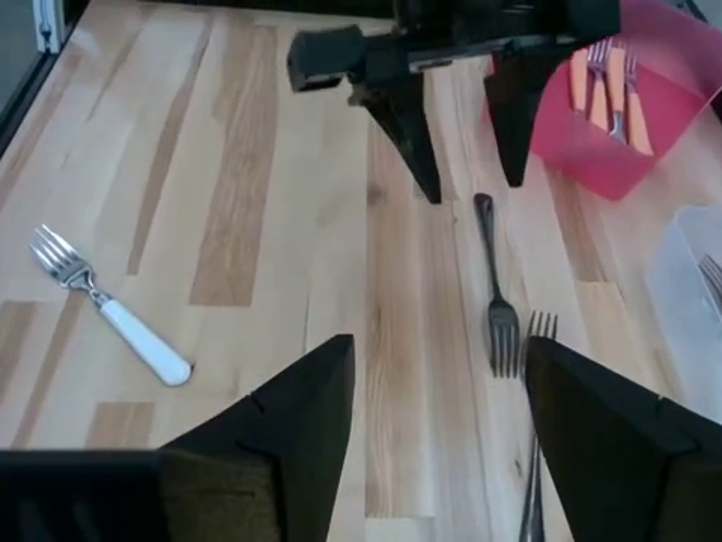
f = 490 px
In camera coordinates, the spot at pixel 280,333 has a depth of 362 mm.
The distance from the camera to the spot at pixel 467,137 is 485 mm.
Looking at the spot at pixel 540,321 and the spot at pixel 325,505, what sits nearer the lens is the spot at pixel 325,505.
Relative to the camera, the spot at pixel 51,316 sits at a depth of 363 mm.
